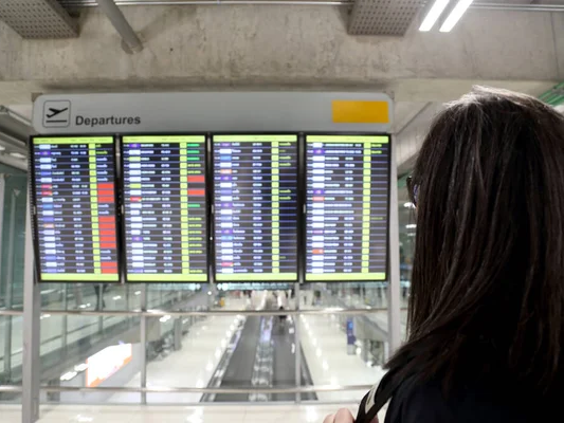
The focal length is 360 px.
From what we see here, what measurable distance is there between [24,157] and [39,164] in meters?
3.23

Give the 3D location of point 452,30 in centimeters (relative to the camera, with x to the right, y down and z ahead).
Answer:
(140, -150, 298)

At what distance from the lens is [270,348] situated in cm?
1260

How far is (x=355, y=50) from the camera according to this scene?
298 centimetres

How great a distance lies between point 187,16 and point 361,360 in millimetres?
6721

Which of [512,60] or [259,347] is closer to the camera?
[512,60]

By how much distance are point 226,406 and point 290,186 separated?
7.65 ft

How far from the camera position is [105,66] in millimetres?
2997

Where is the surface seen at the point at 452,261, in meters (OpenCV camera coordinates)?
(0.29, 0.08, 0.61)

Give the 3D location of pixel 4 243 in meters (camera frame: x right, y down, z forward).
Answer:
(-3.75, 0.44, 4.94)

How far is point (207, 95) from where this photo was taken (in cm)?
294

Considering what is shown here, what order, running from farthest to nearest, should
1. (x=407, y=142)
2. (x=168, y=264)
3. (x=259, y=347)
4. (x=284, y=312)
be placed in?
1. (x=259, y=347)
2. (x=407, y=142)
3. (x=284, y=312)
4. (x=168, y=264)

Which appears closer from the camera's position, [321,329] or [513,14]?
[513,14]

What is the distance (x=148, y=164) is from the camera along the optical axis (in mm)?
2820

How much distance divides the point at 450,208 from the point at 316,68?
8.61 ft

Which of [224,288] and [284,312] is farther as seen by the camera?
[284,312]

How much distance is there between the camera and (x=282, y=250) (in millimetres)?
2813

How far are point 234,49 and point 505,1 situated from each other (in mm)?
2341

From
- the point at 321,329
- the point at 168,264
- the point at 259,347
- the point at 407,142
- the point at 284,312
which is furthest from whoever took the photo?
the point at 259,347

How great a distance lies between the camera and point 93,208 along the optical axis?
2837 mm

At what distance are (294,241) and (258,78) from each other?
1.38 meters

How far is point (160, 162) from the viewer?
2.82 m

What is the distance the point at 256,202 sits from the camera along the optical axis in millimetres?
2812
